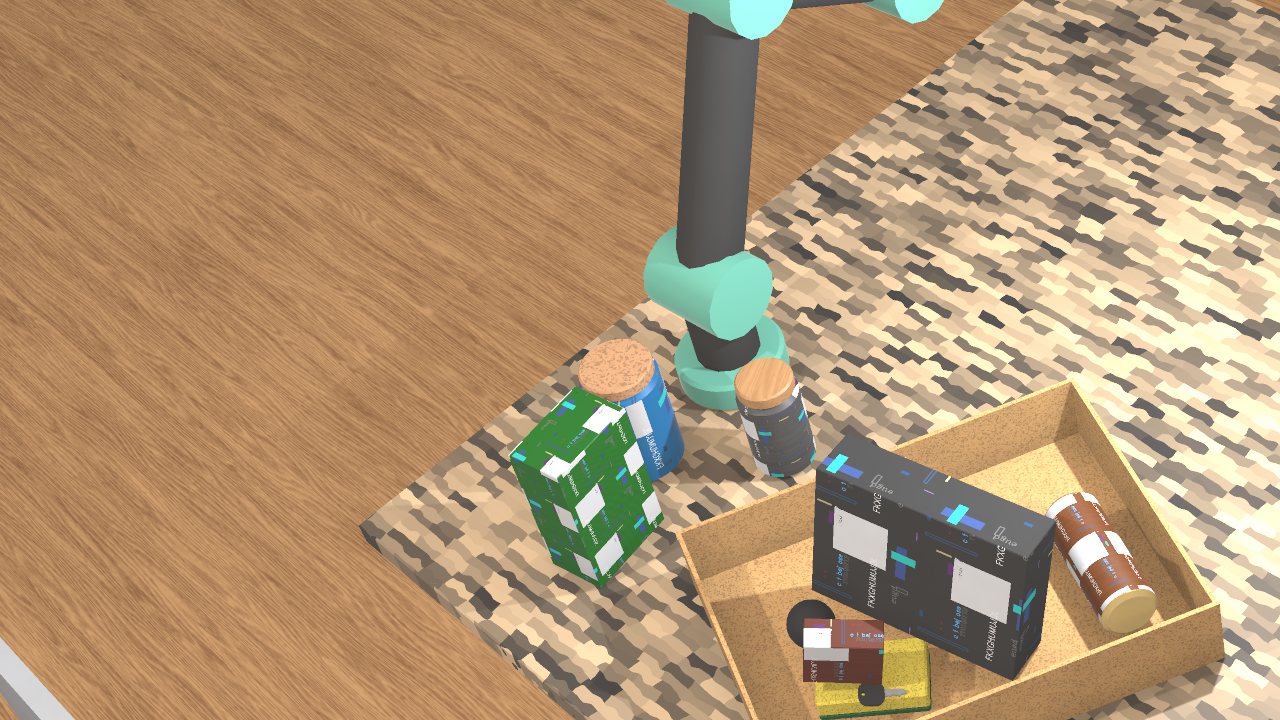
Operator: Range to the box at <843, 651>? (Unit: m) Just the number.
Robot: 1.96
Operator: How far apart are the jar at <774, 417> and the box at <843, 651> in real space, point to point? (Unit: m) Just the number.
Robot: 0.29
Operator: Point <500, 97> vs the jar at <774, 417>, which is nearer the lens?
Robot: jar at <774, 417>
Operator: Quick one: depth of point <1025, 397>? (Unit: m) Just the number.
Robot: 2.14
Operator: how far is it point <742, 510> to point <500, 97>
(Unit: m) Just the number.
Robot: 1.98
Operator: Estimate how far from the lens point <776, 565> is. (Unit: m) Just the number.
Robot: 2.16
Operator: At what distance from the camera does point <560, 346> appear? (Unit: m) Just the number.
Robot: 3.50
